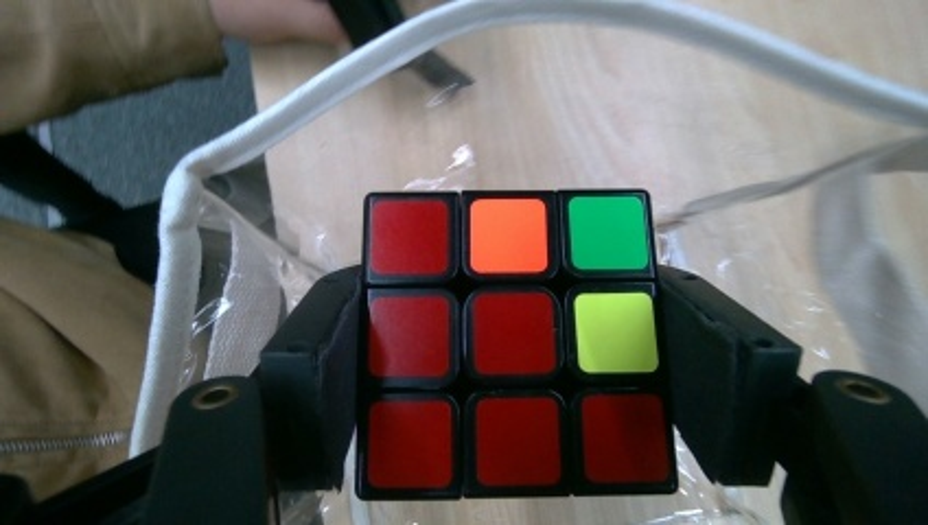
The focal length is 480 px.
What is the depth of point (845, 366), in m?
0.33
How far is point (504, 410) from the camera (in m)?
0.09
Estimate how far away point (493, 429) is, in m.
0.08
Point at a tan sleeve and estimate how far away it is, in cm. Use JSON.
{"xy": [68, 318], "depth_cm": 29.8}
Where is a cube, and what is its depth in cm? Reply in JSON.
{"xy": [515, 342], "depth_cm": 8.8}
